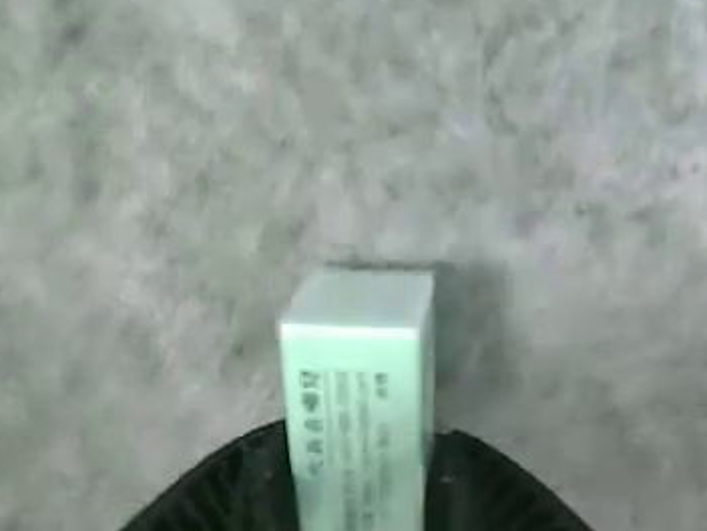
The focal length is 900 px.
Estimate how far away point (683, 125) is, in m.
0.105
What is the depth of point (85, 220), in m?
0.112
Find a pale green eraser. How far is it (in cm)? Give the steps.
Location: (358, 519)
Endpoints: (296, 493), (424, 493)
Size in the image = 424 − 296 = 128 px
Actual size ≈ 1.6 cm
Depth = focal length × actual size / size in the image = 900 × 1.6 / 128 = 11.2 cm
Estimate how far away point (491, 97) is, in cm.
10.4
